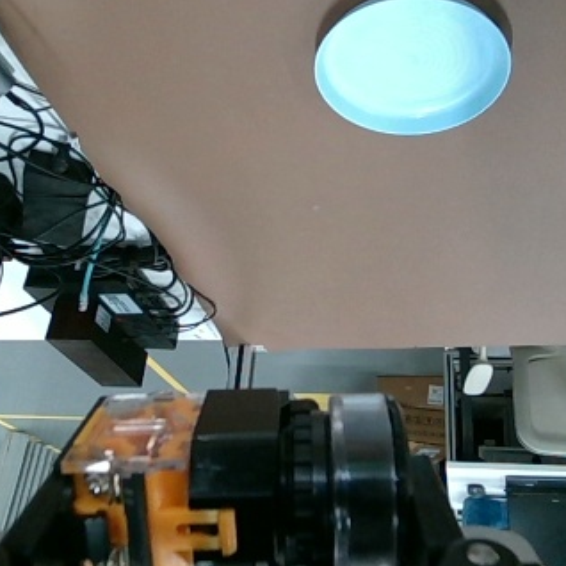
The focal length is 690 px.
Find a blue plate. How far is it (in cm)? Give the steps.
Location: (415, 61)
Edge pixels: (315, 63), (509, 63)
Size in the image = 509 − 315 = 194 px
Real size ≈ 18.6 cm
Distance = focal length × real size ÷ size in the image = 690 × 18.6 ÷ 194 = 66.2 cm
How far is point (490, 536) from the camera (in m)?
0.120
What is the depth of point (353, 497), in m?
0.128
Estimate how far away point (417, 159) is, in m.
0.817
